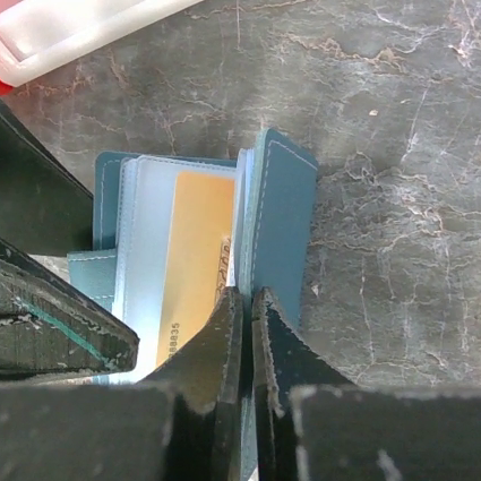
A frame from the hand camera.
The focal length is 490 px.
**Please estimate how far the wallet near (268, 180) lies ahead of the gripper tips along its pointing axis.**
2.0 cm along the approach axis.

**What's the range from the camera to the tan-orange credit card near (202, 222)?**
The camera is 15.5 cm from the tan-orange credit card near (202, 222).

**Would you say the tan-orange credit card near (202, 222) is left or right of the gripper?**
Going by the photo, left.

**Work out how far left or right the wallet near (268, 180) is from the claw.**
0.6 cm right, more or less.

